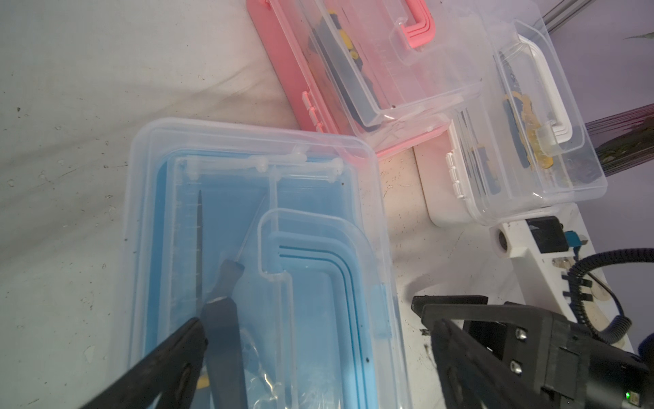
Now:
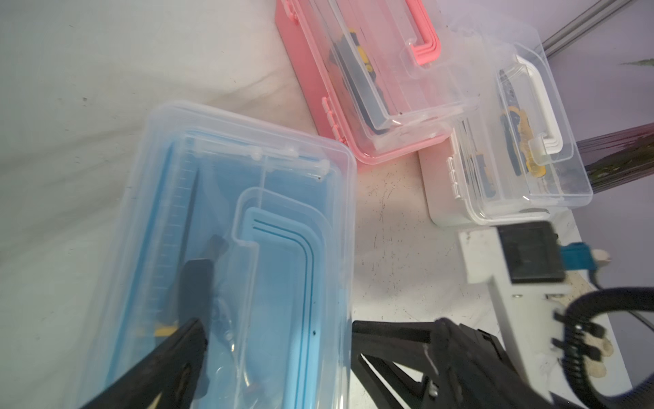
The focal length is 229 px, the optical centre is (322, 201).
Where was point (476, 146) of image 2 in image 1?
[477, 138]
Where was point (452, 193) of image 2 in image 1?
[454, 192]
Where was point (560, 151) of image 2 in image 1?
[570, 140]
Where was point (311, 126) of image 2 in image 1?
[295, 125]
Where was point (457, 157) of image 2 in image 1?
[457, 152]
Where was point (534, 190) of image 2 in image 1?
[544, 184]
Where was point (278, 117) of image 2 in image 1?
[255, 117]
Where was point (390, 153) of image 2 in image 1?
[384, 151]
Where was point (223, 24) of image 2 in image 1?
[187, 13]
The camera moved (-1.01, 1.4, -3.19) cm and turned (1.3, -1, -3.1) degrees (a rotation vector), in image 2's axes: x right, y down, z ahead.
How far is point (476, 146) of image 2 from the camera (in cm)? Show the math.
Match in image 1: (477, 138)
Lens distortion: small
Corrected for the turn = (477, 138) rotated by (-1.3, 1, 3.1) degrees = (485, 151)
Disparity in x = 485 - 476 = 9 px, too small to triangulate
Estimated depth ~ 30.7 cm
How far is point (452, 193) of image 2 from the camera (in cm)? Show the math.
Match in image 1: (454, 192)
Lens distortion: small
Corrected for the turn = (454, 192) rotated by (-1.3, 1, 3.1) degrees = (459, 204)
Disparity in y = 204 - 193 = 11 px
Pixels from centre = 204 - 201 = 3 px
Depth = (focal length * move down - pixels from centre * move ahead) / disparity = (229 * 1.4 - 3 * (-3.19)) / 11 = (320.6 - (-9.57)) / 11 = 330.17 / 11 = 30.0 cm
